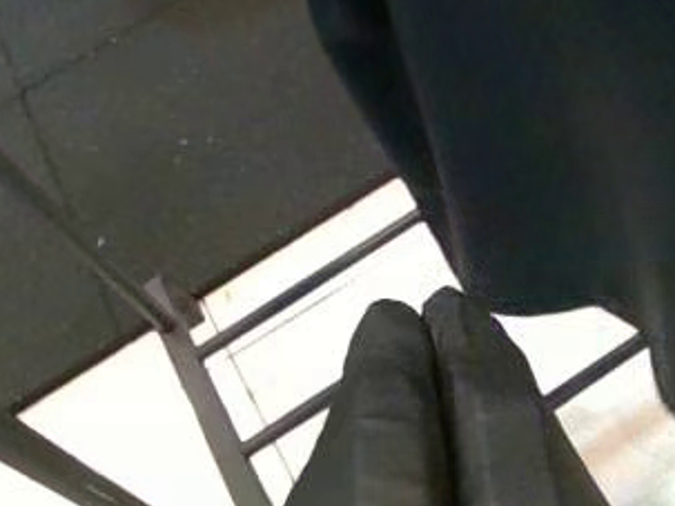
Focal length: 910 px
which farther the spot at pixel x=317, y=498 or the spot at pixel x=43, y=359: the spot at pixel x=43, y=359
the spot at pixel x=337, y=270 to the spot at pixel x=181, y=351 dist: 0.155 metres
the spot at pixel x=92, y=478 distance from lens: 0.434 metres
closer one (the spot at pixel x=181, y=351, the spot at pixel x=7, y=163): the spot at pixel x=7, y=163
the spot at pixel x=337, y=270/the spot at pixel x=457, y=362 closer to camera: the spot at pixel x=457, y=362
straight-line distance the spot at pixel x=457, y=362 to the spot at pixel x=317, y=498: 0.019 metres
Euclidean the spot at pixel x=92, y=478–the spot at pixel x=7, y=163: 0.284 metres
